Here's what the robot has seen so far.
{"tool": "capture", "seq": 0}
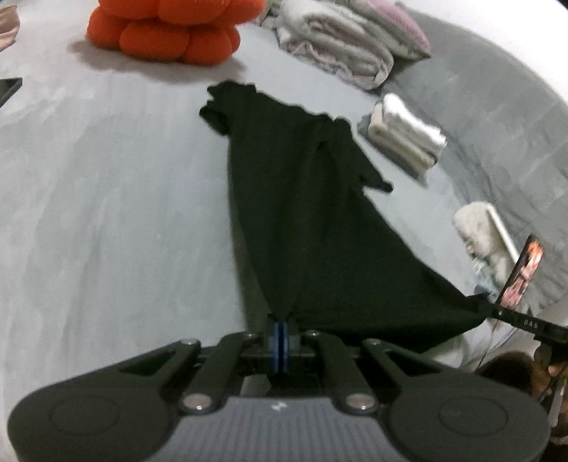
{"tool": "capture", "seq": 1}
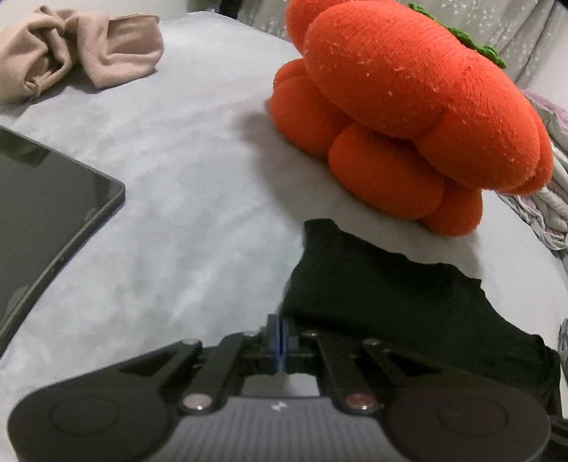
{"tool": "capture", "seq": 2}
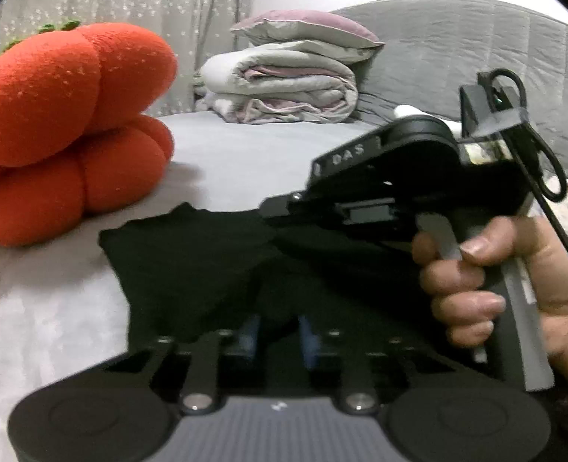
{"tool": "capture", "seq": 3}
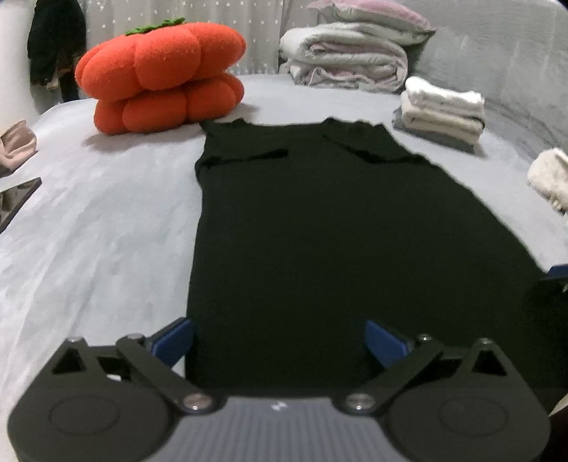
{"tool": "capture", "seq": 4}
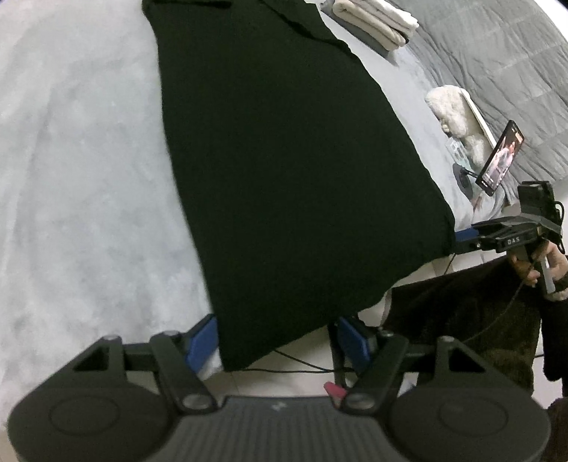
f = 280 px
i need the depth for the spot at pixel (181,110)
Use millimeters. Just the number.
177

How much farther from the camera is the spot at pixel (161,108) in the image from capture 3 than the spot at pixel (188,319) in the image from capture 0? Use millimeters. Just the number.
287

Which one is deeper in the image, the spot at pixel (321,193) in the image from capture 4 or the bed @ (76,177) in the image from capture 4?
spot at pixel (321,193) in the image from capture 4

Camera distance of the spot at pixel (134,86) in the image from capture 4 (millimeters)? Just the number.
172

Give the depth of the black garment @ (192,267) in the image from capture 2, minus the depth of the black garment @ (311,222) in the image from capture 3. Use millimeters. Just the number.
-61

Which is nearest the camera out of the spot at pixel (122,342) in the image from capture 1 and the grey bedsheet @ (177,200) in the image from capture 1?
spot at pixel (122,342) in the image from capture 1

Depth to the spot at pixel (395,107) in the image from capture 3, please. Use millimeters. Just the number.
798

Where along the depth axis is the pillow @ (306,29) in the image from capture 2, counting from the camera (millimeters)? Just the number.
816

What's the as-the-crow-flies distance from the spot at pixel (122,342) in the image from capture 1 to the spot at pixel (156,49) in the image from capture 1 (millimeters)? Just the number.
455

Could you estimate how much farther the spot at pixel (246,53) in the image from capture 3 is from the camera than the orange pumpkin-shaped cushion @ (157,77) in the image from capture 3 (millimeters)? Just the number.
1691

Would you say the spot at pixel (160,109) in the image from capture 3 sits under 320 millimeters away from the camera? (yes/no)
no

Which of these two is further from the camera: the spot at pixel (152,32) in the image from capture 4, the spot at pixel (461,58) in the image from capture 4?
spot at pixel (461,58) in the image from capture 4

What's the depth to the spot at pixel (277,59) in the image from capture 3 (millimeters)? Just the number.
2188

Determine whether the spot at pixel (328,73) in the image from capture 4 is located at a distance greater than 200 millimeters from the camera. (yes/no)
yes

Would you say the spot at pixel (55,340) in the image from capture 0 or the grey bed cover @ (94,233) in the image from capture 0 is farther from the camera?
grey bed cover @ (94,233) in the image from capture 0

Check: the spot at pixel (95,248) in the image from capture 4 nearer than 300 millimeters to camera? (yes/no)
yes

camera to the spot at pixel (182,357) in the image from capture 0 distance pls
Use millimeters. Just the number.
81

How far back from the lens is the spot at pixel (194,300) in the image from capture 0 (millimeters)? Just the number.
200

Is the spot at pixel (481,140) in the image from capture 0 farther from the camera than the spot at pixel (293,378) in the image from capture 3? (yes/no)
yes

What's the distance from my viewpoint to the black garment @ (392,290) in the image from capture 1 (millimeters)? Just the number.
229

